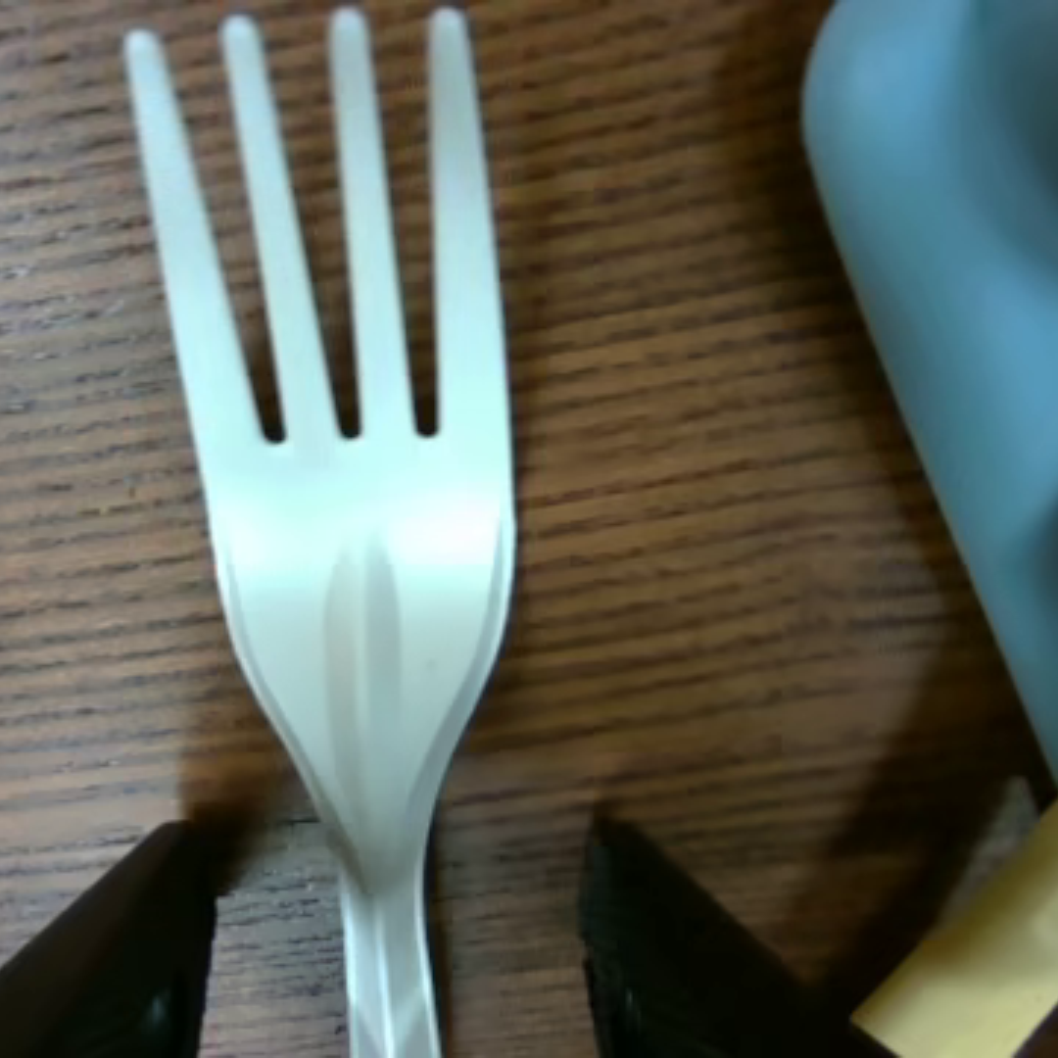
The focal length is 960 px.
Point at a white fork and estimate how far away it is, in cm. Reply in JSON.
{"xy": [362, 524], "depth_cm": 8.5}
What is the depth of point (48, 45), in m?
0.077
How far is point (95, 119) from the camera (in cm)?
7.8
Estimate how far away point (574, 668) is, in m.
0.091
